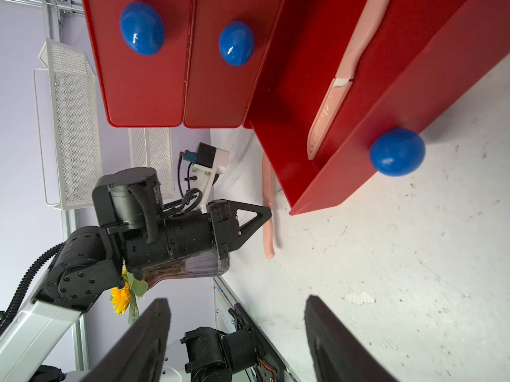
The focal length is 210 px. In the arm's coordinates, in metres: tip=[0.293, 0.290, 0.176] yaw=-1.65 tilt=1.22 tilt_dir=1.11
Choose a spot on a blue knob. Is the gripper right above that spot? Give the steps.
Blue knob: at (142, 28)
Going straight down, the gripper lands at: (444, 256)
Error right in the image ≈ -0.087 m
Error up in the image ≈ 0.147 m
Image right, in the arm's axes = (cos(yaw), sin(yaw)) = (cos(-1.65), sin(-1.65)) = (-0.079, -0.997)
Image up, in the arm's axes = (-sin(yaw), cos(yaw)) = (0.997, -0.079)
Move = error right × image right + error up × image up = -0.087 × (-0.079, -0.997) + 0.147 × (0.997, -0.079) = (0.153, 0.075) m
New position = tip + move = (0.293, 0.290) + (0.153, 0.075) = (0.446, 0.365) m
Length of the move = √(0.153² + 0.075²) = 0.170 m
Lined up (within 0.02 m)? 0.170 ≥ 0.02, so no
